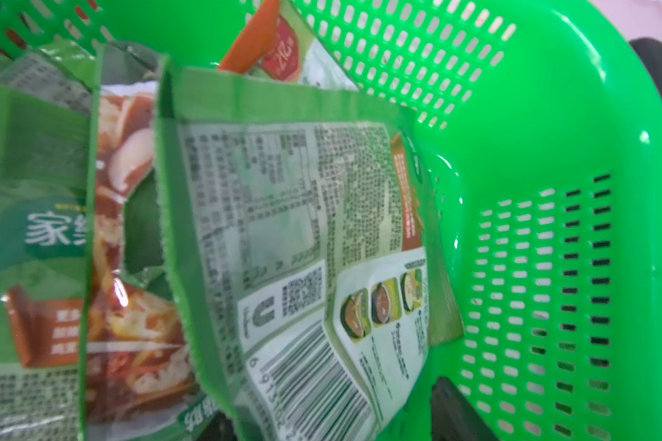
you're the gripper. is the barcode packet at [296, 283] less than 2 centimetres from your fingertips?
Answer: no
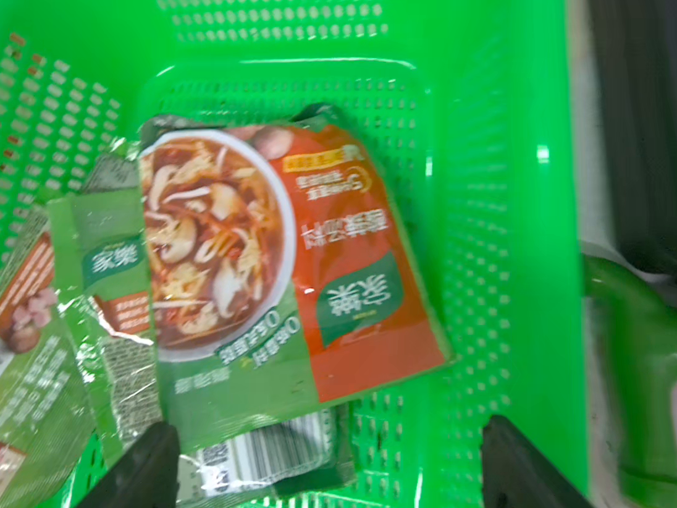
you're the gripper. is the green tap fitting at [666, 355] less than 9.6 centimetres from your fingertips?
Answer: no
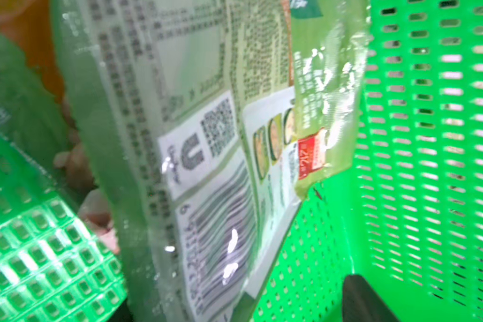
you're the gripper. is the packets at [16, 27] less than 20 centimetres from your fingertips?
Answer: yes
